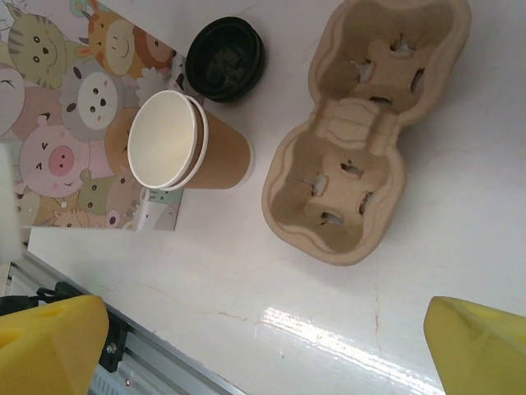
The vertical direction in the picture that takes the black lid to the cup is down.
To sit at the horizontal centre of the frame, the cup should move right.
